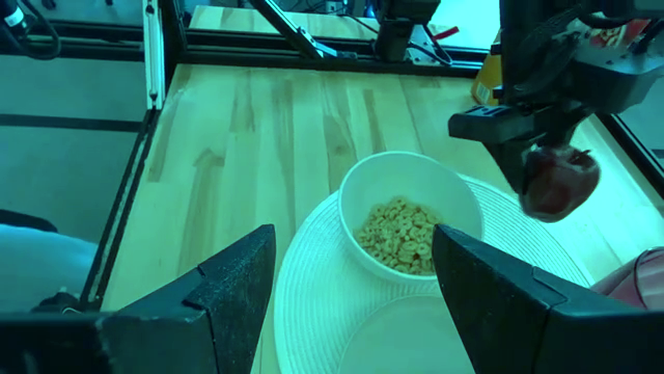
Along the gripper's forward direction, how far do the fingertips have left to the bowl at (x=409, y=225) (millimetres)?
239 millimeters.
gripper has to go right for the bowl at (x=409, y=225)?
Yes.
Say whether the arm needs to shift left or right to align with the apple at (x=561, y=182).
Right.
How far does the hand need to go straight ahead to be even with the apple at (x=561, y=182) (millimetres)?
189 millimeters.
